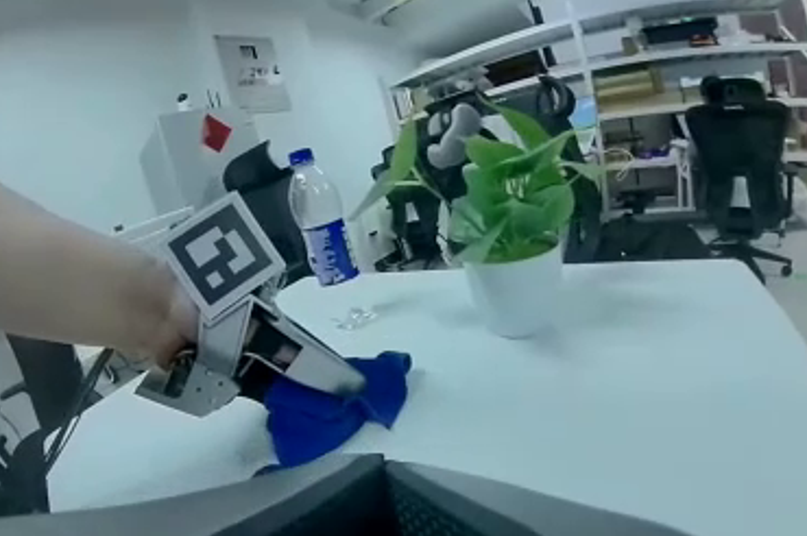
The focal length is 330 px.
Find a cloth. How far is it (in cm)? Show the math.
Position in the image: (310, 423)
Opposite edges: (269, 427), (406, 388)
Size in pixels = √((406 − 269)² + (427 − 388)²) = 142 px
Actual size ≈ 11.5 cm
Distance from the camera = focal length × actual size / size in pixels = 330 × 11.5 / 142 = 26.7 cm
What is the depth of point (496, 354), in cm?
29.1
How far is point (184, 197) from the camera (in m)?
1.37
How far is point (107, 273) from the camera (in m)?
0.18
